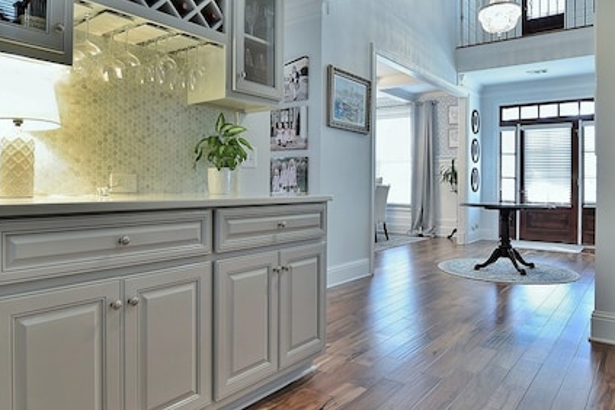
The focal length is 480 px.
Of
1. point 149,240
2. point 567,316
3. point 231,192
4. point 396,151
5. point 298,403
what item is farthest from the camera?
point 396,151

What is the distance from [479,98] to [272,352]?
6.97 m

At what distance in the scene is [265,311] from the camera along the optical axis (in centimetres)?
211

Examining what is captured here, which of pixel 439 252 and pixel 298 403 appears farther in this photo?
pixel 439 252

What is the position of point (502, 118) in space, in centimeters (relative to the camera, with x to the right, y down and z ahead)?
(330, -147, 788)

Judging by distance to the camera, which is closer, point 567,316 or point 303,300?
point 303,300

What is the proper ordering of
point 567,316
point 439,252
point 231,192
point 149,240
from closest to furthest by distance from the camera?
point 149,240 < point 231,192 < point 567,316 < point 439,252

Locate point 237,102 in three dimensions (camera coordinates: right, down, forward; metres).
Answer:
(-0.35, -0.52, 2.42)

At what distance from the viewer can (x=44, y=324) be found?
1.40m

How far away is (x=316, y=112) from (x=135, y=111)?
7.71 feet

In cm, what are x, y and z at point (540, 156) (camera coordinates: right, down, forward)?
(374, -79, 749)

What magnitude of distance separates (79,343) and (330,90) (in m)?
3.37

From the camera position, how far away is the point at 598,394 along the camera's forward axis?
219cm

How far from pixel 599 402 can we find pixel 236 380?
159 centimetres

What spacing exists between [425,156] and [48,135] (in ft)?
23.6

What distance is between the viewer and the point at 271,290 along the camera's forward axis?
213 centimetres

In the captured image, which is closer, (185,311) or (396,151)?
(185,311)

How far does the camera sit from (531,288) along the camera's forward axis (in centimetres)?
434

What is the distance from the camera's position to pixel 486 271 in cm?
514

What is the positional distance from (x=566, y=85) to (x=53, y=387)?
7.80 meters

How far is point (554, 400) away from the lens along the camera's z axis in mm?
2140

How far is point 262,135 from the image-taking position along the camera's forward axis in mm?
2923

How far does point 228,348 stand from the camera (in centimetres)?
194
